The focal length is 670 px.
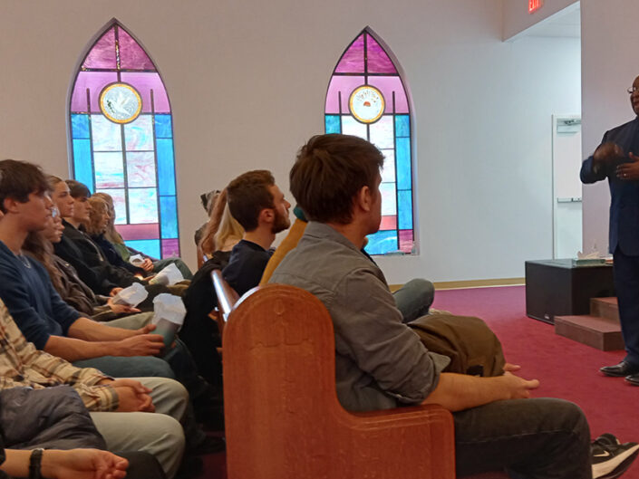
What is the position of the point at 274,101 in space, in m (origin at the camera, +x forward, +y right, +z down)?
(7.78, -0.51, -1.56)

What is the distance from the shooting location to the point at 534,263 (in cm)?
565

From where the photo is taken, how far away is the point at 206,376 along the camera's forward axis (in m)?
3.07

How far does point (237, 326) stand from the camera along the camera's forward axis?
124 centimetres

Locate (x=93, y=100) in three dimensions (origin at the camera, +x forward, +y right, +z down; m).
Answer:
(7.73, -2.49, -1.53)

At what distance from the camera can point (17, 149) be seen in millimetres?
7499

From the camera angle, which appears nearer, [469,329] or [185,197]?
[469,329]

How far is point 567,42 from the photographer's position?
26.8ft

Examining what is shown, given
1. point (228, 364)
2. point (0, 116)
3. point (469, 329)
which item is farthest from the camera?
point (0, 116)

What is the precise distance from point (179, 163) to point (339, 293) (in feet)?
21.6

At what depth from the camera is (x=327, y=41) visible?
7.87m

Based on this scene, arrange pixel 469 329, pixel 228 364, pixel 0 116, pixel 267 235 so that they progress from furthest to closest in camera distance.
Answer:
pixel 0 116
pixel 267 235
pixel 469 329
pixel 228 364

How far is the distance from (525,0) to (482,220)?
8.41 ft

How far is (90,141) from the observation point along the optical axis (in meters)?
7.77

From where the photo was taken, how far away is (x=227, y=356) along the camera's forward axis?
4.12ft

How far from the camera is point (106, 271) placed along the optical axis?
4411mm

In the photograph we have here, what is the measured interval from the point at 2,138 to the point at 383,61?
4.31 m

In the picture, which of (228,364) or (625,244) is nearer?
(228,364)

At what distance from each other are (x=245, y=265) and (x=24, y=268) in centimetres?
78

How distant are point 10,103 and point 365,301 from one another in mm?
7144

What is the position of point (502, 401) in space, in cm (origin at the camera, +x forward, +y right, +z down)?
(144, 40, 35)

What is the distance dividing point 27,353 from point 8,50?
6.35 m

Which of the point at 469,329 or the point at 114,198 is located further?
the point at 114,198
